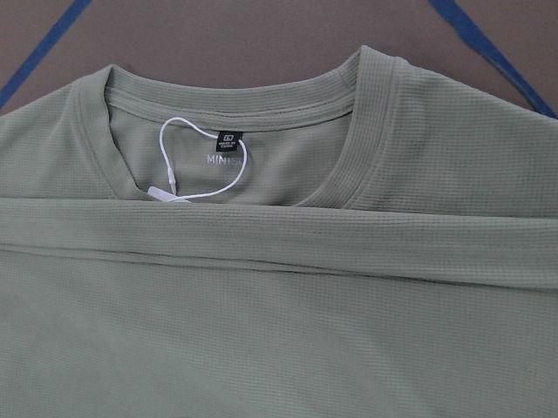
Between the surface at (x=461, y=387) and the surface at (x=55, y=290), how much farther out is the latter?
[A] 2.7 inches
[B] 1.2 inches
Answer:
A
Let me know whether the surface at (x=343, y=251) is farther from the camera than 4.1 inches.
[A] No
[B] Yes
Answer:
B
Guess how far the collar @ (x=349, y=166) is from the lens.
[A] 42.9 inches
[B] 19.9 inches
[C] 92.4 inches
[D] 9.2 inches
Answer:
D
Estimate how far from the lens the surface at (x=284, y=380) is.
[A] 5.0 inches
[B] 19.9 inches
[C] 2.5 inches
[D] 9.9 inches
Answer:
D
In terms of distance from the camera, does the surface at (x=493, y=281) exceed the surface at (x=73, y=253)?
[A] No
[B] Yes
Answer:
A
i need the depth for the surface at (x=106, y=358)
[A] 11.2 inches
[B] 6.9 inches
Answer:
A
